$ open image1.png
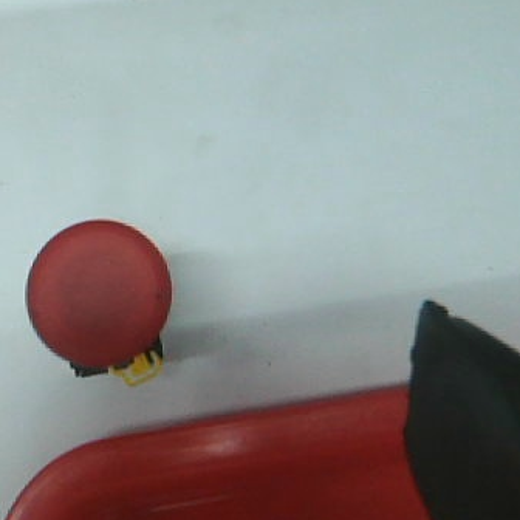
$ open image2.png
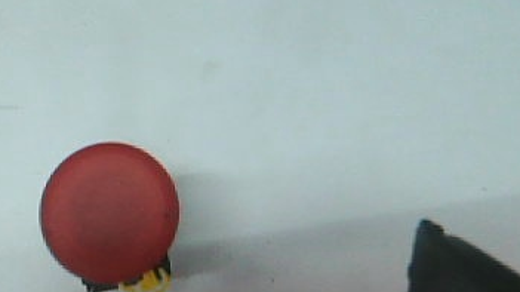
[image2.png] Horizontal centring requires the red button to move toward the right.
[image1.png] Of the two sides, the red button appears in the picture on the left.
